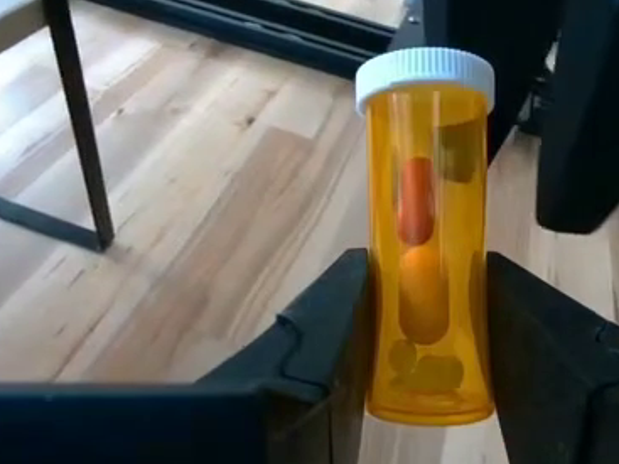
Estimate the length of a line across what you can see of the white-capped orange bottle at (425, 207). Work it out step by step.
Real size ≈ 6.2 cm
Edge pixels: (425, 48), (425, 424)
Apparent size = 424 − 48 = 376 px
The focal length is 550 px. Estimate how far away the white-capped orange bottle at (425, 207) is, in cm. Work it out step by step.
Distance from the camera = focal length × real size ÷ apparent size = 550 × 6.2 ÷ 376 = 9.1 cm
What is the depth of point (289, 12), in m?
0.499
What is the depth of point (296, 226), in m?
0.338
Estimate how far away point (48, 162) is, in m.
0.339
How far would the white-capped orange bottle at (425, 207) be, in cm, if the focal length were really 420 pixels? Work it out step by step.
Distance from the camera = focal length × real size ÷ apparent size = 420 × 6.2 ÷ 376 = 6.9 cm
